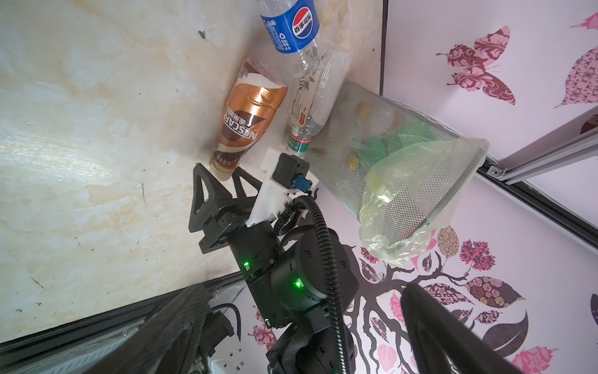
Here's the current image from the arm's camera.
[request] In top-left-origin pixel coordinates, would checking whether the y of the brown-label bottle at 256,98 is below the y of the Pepsi bottle at 289,17 numerically return true?
1. yes
2. no
[reply] 2
[request] Gripper shoves the brown-label bottle at 256,98 sideways, camera view: which way does it go, left or right?
1. right
2. left
[reply] 2
